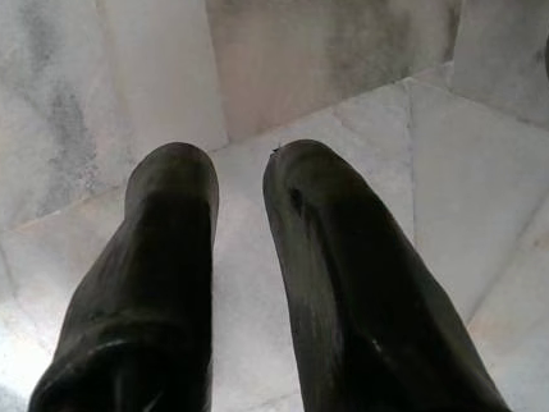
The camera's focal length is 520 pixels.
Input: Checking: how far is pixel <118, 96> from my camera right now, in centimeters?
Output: Roughly 59.1 cm.
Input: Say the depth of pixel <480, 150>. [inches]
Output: 27.6 in from the camera.
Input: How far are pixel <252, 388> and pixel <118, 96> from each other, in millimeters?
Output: Roughly 400 mm in a straight line.
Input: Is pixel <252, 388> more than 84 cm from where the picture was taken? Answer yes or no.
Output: No.
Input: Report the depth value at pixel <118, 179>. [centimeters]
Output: Approximately 59.6 cm.
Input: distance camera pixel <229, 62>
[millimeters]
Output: Estimated at 614 mm.
